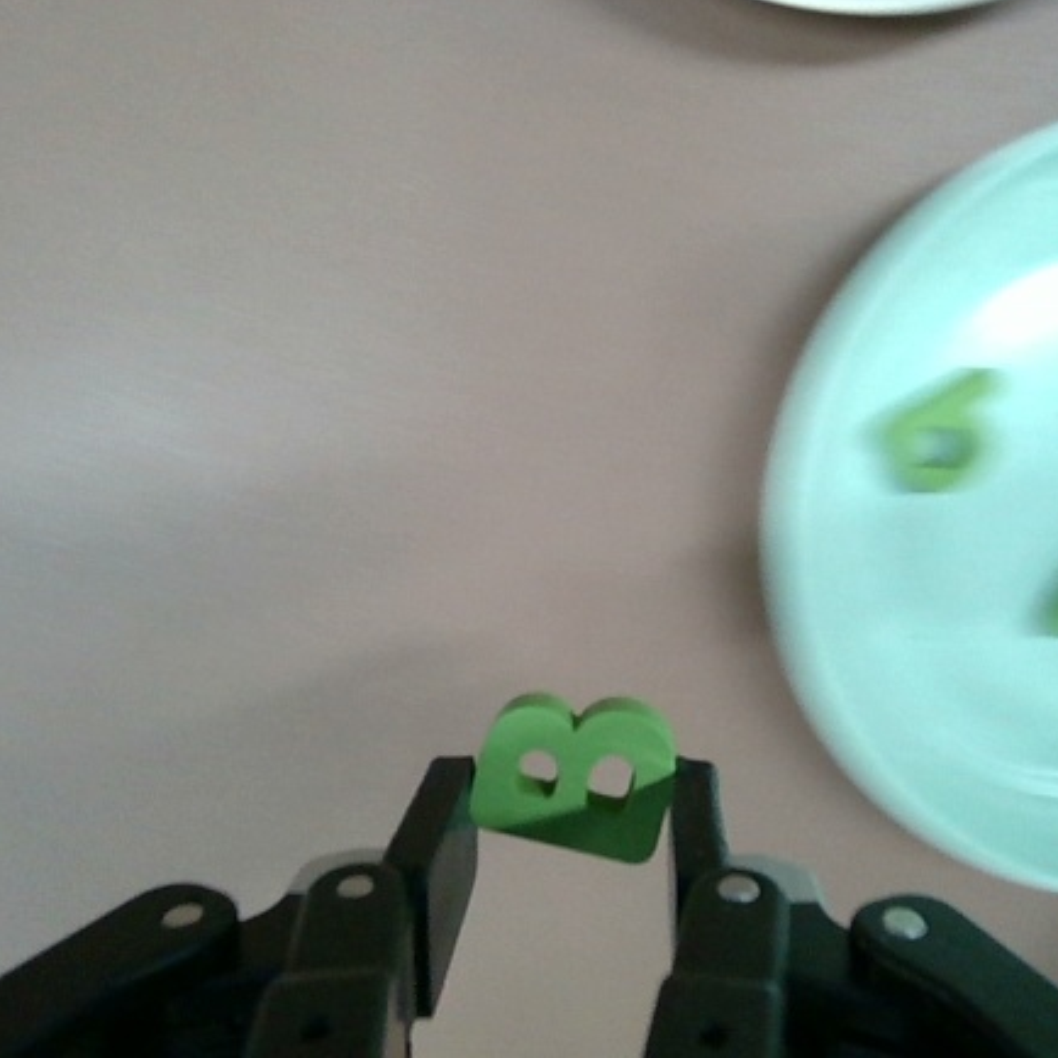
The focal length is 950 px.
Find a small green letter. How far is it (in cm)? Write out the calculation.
Position in the image: (559, 813)
Edge pixels: (485, 747), (672, 791)
Apparent size = sqrt((672 - 485)**2 + (791 - 747)**2) = 192 px
Actual size ~ 3.1 cm
Depth = focal length * actual size / apparent size = 950 * 3.1 / 192 = 15.3 cm
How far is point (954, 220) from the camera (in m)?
0.221
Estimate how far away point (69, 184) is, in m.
0.240
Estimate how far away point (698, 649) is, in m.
0.260
